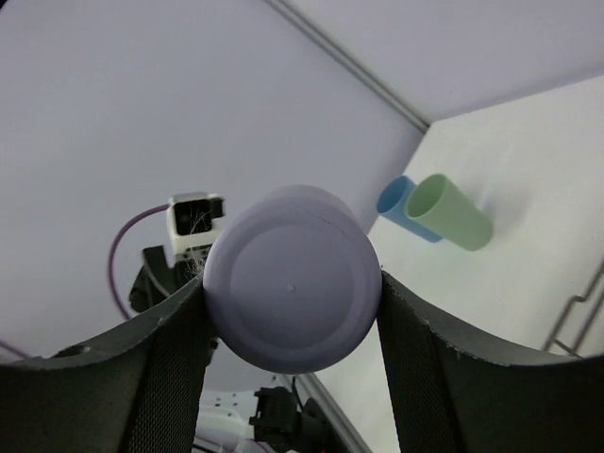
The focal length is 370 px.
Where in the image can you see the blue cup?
(399,200)

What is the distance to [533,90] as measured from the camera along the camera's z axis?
2.322 ft

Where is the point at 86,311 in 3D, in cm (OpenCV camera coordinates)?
(-48.3, 19.1, 82.5)

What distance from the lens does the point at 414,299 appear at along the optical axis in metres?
0.109

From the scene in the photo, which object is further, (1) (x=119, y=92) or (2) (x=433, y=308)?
(1) (x=119, y=92)

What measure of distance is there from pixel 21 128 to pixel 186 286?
2.821 feet

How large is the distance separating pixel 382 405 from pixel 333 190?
54.5 cm

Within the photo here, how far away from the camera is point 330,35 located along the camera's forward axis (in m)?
0.906

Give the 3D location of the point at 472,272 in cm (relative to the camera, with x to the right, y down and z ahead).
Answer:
(27.8, 7.2, 59.2)

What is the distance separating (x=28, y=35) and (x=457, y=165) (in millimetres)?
928

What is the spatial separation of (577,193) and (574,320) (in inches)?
7.41

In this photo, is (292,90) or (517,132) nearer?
(517,132)

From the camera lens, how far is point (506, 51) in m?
0.664

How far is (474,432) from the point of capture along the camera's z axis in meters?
0.065

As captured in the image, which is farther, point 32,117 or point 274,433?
point 32,117

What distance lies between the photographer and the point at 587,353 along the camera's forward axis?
394mm

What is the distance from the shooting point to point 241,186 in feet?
2.964

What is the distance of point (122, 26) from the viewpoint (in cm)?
79.3
